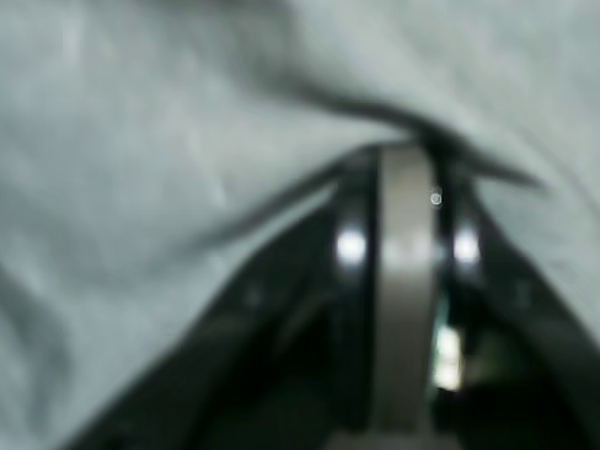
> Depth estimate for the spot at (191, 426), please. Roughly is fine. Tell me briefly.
I'd say 7 cm.
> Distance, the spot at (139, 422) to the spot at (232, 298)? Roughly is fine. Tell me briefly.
Straight line: 2 cm.
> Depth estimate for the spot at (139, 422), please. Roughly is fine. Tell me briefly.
It's about 7 cm away.
